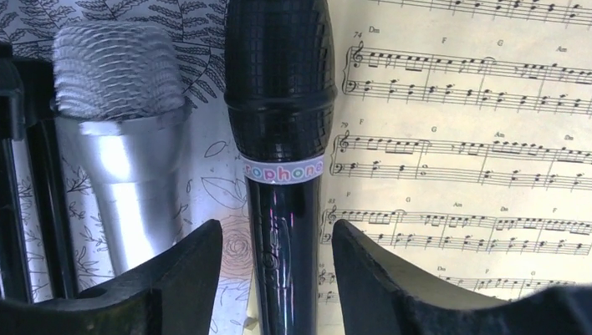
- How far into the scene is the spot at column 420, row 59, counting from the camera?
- 175 mm.
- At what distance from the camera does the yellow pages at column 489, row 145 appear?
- 196 mm.
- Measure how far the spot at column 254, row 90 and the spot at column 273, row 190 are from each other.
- 41 mm.
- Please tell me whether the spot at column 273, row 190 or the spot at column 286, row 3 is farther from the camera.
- The spot at column 273, row 190.
